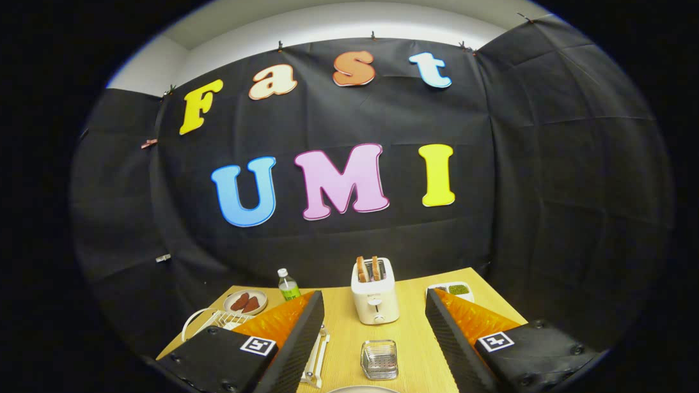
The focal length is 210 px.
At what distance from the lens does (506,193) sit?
0.805 metres

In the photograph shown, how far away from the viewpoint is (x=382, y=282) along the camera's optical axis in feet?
1.685

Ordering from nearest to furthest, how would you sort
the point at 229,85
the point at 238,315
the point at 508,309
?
the point at 508,309 → the point at 238,315 → the point at 229,85

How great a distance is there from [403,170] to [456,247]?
1.591 feet

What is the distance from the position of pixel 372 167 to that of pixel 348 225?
285 mm

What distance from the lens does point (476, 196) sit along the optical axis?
2.788 feet

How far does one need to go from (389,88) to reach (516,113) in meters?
0.629

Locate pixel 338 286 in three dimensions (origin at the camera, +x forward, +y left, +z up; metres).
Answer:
(0.851, 0.059, -0.456)

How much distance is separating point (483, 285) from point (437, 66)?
119.8 cm

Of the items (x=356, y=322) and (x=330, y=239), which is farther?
(x=330, y=239)

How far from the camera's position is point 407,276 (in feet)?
2.803

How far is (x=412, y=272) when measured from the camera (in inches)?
33.61

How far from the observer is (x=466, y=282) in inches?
25.30

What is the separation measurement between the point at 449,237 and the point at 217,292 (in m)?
1.255

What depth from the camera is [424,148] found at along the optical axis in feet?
2.738

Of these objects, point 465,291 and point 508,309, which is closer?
point 508,309

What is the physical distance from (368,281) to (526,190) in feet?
2.712

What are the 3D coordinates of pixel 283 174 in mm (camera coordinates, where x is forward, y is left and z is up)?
(826, 270, 104)

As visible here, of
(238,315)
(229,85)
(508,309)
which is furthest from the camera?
(229,85)

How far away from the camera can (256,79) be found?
807mm

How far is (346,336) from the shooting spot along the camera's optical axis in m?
0.473

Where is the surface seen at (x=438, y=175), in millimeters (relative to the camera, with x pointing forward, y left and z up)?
(839, -378, 110)

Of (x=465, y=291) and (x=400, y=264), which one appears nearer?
(x=465, y=291)
